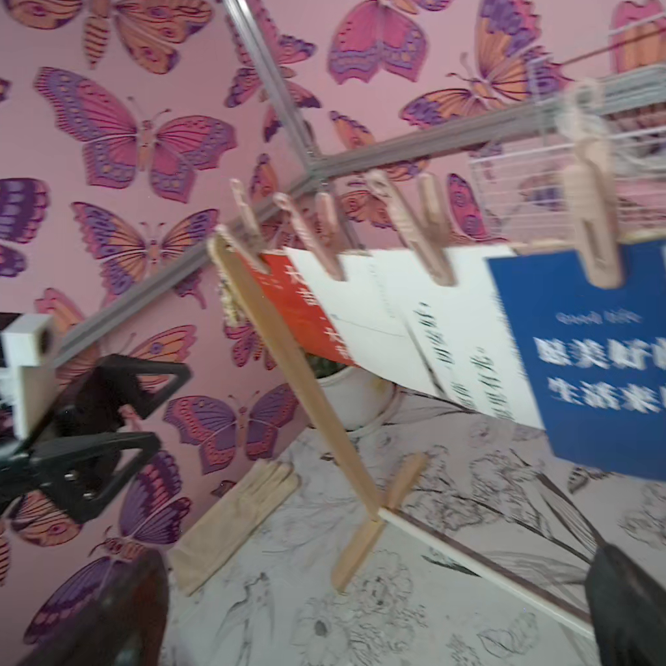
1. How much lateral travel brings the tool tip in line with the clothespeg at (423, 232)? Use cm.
2.4 centimeters right, approximately.
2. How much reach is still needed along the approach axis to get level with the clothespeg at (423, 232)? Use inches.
6.6 inches or so.
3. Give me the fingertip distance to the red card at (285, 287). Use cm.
33.5 centimeters from the fingertips.
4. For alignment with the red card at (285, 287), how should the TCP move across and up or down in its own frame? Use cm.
Shift 8.8 centimeters left and 6.6 centimeters down.
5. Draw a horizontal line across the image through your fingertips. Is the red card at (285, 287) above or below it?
The red card at (285, 287) appears above the fingertips in the image.
